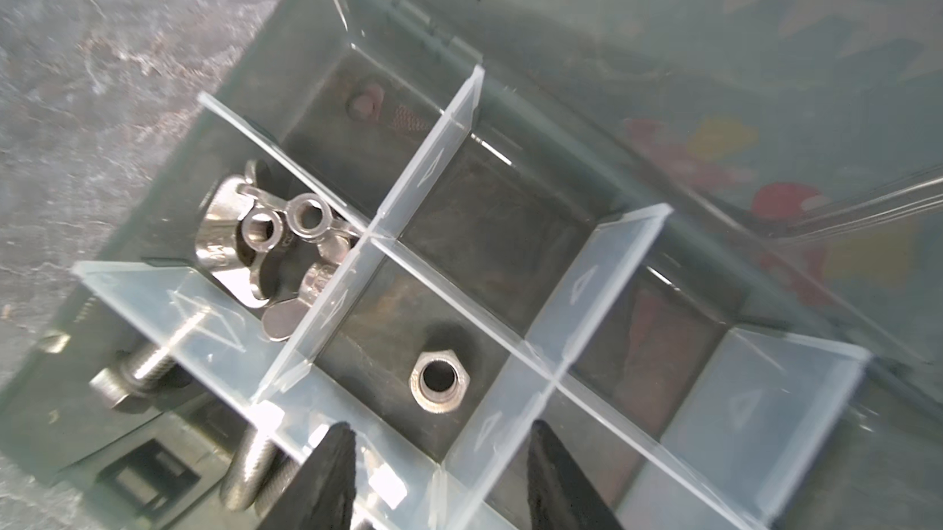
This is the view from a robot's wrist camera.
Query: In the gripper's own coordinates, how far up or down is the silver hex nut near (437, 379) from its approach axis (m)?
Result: Down by 0.045 meters
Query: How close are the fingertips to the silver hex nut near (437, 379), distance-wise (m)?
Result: About 0.078 meters
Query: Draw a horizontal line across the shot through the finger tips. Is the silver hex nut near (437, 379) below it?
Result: No
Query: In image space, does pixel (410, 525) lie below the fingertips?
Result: Yes
